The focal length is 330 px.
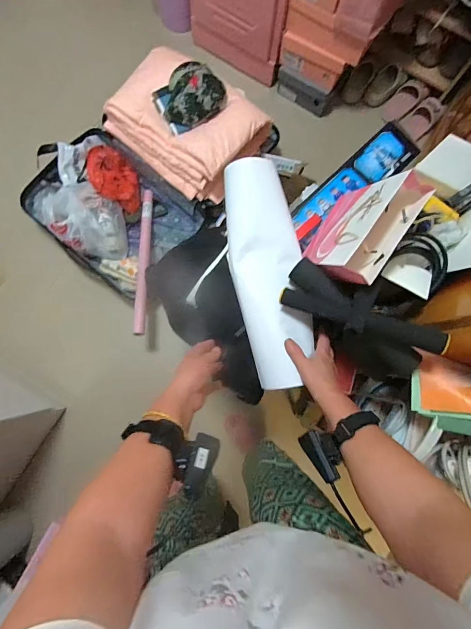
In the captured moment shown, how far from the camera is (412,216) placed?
1.513 ft

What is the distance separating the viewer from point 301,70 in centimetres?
125.6

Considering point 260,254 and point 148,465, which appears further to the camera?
point 260,254

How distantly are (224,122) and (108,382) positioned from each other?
1.128 m

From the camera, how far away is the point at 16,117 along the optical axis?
65.01 inches

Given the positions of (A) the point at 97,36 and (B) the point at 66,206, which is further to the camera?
(A) the point at 97,36

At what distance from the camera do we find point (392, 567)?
0.280m

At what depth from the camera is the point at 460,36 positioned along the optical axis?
3.743 feet

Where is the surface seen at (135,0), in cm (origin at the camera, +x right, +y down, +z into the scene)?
(-43.8, -137.5, 146.5)

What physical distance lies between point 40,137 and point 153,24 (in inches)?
30.90

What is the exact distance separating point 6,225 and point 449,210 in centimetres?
214.4

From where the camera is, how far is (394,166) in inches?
25.52

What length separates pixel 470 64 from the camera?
118.6 cm

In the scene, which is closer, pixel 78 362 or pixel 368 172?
pixel 368 172

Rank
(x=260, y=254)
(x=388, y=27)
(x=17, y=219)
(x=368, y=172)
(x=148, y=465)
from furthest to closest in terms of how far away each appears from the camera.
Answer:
(x=17, y=219), (x=388, y=27), (x=368, y=172), (x=260, y=254), (x=148, y=465)

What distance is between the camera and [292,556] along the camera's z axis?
1.020ft

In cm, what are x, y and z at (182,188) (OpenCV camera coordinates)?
(-18.2, -43.1, 114.7)

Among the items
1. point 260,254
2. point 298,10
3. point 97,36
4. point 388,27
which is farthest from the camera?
point 97,36

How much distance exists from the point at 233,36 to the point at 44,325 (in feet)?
4.484

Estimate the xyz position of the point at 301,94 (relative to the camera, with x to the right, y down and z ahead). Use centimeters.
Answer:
(26.3, -87.7, 133.5)

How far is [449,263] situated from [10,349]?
1492 mm

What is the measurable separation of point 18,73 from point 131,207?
0.978 m

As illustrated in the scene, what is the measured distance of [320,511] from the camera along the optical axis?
568mm
